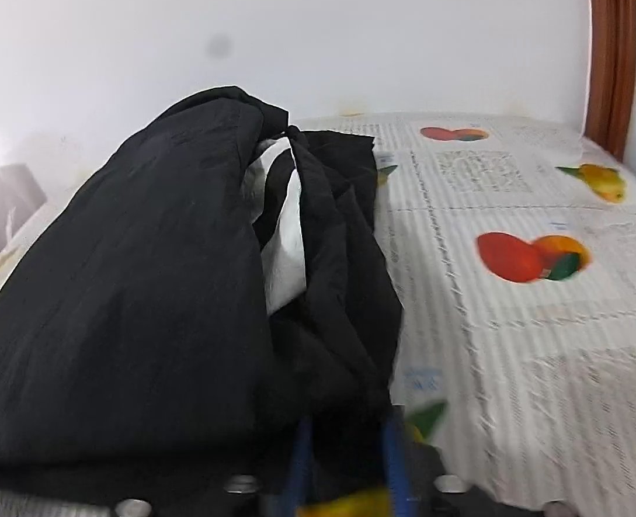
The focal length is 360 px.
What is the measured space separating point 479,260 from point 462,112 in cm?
33.3

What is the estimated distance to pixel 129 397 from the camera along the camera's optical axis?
0.088 m

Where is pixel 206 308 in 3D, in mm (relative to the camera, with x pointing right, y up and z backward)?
(-33, -14, -102)

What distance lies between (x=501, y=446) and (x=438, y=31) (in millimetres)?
472

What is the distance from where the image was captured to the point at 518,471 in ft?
0.355

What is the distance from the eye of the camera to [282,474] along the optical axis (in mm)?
72

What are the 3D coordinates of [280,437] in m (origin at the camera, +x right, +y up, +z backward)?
(-0.011, -0.047, -0.087)

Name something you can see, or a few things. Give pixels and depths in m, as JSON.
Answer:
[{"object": "garment", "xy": [152, 299], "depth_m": 0.105}]

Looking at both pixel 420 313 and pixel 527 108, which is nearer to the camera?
pixel 420 313

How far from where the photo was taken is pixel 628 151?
368 mm

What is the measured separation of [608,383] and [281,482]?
16.1 cm

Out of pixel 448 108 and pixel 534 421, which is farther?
pixel 448 108

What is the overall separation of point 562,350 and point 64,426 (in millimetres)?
217

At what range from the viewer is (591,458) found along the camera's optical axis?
0.332 feet

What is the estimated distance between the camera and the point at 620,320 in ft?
0.493

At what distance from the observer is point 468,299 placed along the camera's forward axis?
18.7 centimetres

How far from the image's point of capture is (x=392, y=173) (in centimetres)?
31.9
